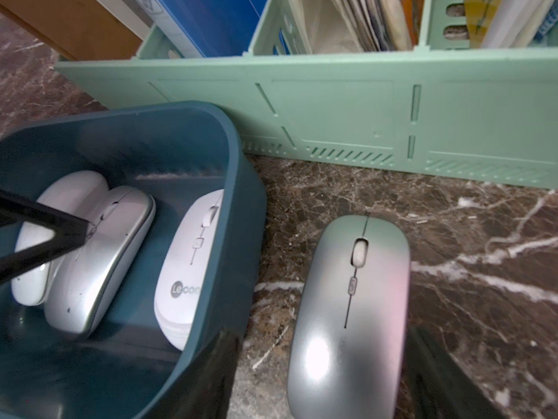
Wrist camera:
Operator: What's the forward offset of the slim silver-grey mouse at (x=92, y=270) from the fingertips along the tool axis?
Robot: approx. 8.2 cm
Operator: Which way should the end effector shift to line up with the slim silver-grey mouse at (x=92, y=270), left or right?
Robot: left
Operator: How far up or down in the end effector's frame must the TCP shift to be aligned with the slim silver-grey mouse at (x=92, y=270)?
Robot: 4.2 cm down
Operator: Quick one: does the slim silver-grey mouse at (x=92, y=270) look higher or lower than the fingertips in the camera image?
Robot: higher
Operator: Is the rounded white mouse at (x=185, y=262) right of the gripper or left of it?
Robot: left
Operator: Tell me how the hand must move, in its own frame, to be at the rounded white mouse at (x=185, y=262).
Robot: 8.3 cm left, 2.0 cm down and 6.5 cm forward
